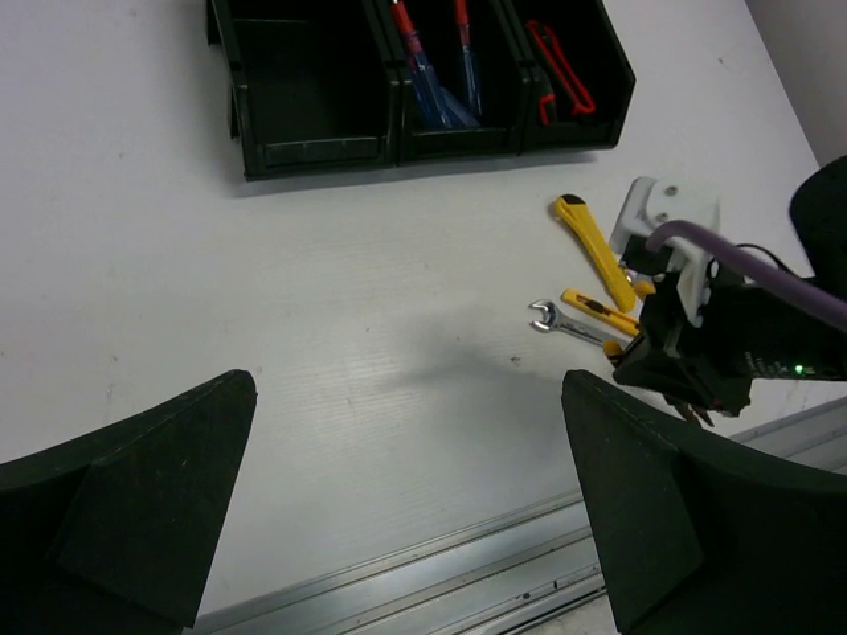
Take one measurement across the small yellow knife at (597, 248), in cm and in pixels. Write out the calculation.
Actual span ≈ 12.5 cm
Endpoints: (563, 195), (634, 305)
Span in pixels = sqrt((634 - 563)^2 + (305 - 195)^2) = 131 px
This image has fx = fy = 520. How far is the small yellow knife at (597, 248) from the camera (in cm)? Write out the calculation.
Depth = focal length * actual span / span in pixels = 520 * 12.5 / 131 = 49.6 cm
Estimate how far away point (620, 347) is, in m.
0.47
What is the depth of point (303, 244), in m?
0.40
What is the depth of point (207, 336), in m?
0.36
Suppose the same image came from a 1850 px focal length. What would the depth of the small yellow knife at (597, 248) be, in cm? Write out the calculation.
Depth = focal length * actual span / span in pixels = 1850 * 12.5 / 131 = 176.5 cm
